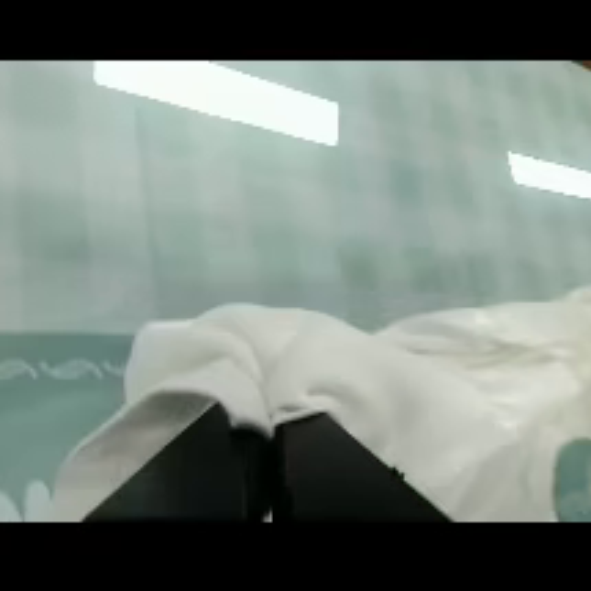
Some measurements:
**Question:** Give the depth of the point at (394, 160) relative to the camera.
**Answer:** 22.6 in.

**Question:** From the camera's point of view, is the point at (158, 262) more than 28 in away?
**Answer:** No.

**Question:** What distance is there between the point at (581, 202) and the point at (149, 235)?
**Answer:** 21.8 in.

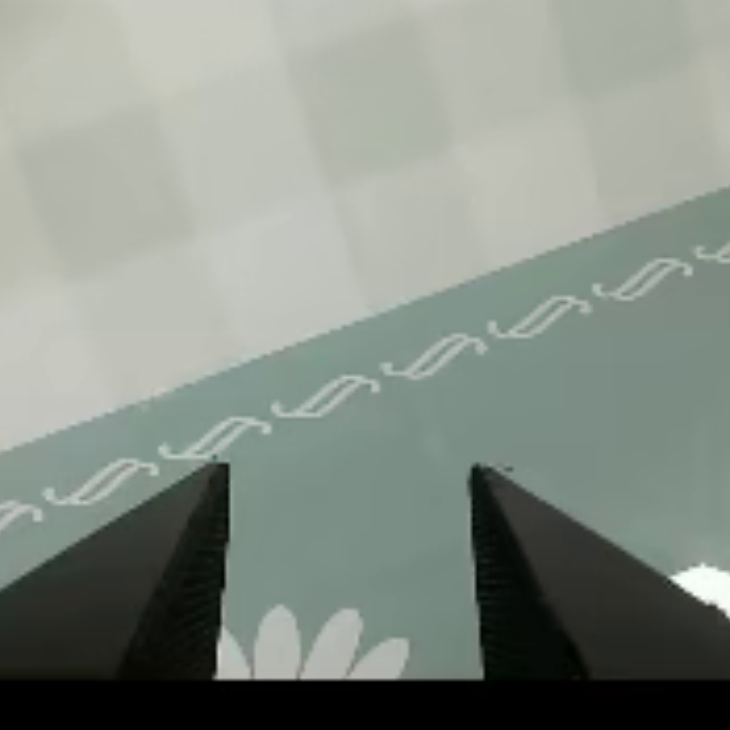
**Question:** Give the depth of the point at (627, 519) relative to the camera.
**Answer:** 12.7 in.

**Question:** From the camera's point of view, is the point at (31, 323) more than 6 in away?
**Answer:** Yes.

**Question:** What distance is there between the point at (627, 519) and the point at (31, 323)?
**Answer:** 7.5 in.

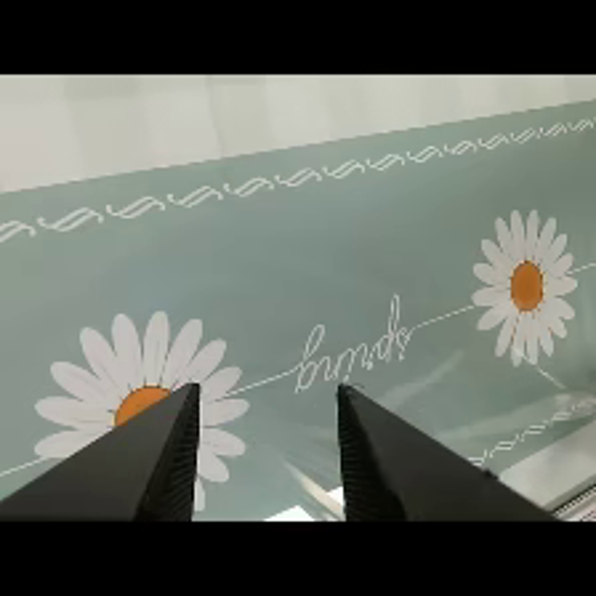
**Question:** Give the depth of the point at (251, 126) relative to the camera.
**Answer:** 14.5 in.

**Question:** From the camera's point of view, is the point at (267, 333) more than 20 in away?
**Answer:** No.

**Question:** What distance is there between the point at (395, 296) and the point at (251, 126)?
**Answer:** 5.7 in.

